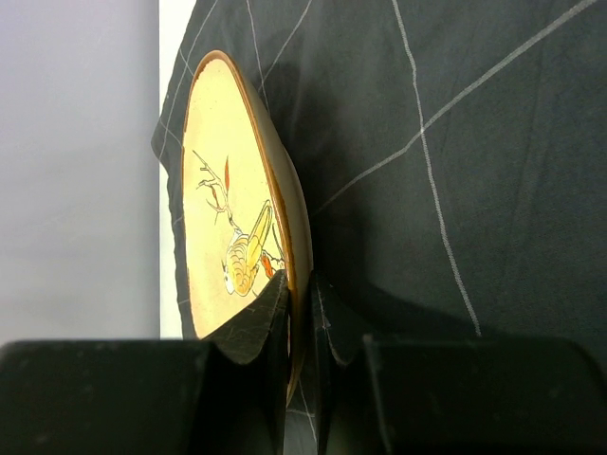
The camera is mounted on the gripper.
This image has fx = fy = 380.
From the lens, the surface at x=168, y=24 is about 42.9 cm away.
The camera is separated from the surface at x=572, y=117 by 7.8 cm.
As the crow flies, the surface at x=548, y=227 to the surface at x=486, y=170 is 2.1 cm.
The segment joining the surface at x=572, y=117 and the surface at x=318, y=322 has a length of 7.4 cm.
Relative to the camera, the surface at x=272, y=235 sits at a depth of 17.9 cm.
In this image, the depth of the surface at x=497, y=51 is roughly 9.1 cm.
